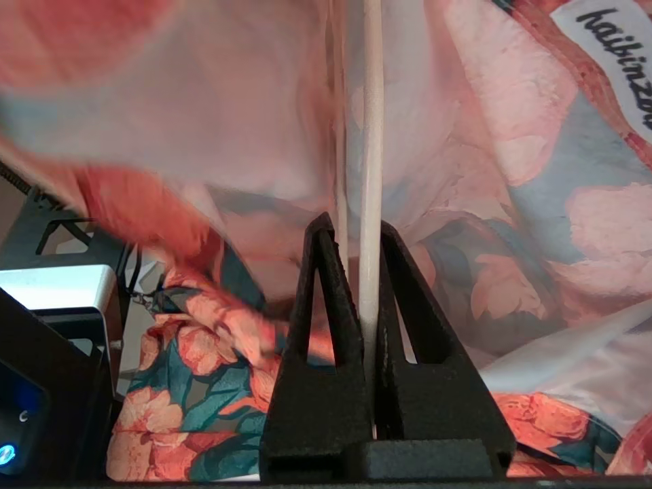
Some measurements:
<question>what is the distance from camera to the spot at (45, 268) minus the distance to the spot at (43, 331)
Round it.</question>
<answer>12 cm</answer>
<question>Estimate depth: the spot at (83, 274). Round it.</question>
<answer>46 cm</answer>
<question>Distance between the spot at (177, 360) and the spot at (142, 298) please
Round it.</question>
<answer>16 cm</answer>
<question>distance camera the spot at (172, 346)
Round it.</question>
<answer>40 cm</answer>
<question>For the spot at (177, 360) and the spot at (34, 226), which is farther from the camera?</question>
<answer>The spot at (34, 226)</answer>
<question>Q: distance between the spot at (45, 268) and the spot at (43, 331)? Round it.</question>
<answer>15 cm</answer>
